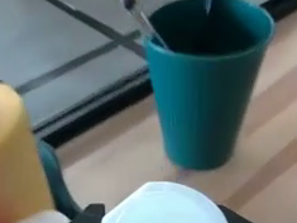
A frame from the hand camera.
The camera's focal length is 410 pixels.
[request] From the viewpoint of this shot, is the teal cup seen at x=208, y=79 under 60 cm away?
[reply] Yes.
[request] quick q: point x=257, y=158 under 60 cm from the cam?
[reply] Yes.
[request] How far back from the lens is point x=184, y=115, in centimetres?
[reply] 27.4 cm.
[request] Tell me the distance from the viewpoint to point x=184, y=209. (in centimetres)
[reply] 8.5 cm.
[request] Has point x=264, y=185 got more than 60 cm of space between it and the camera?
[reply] No.
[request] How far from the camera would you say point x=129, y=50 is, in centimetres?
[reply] 212.5 cm.
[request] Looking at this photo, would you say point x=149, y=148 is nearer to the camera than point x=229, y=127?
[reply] No.
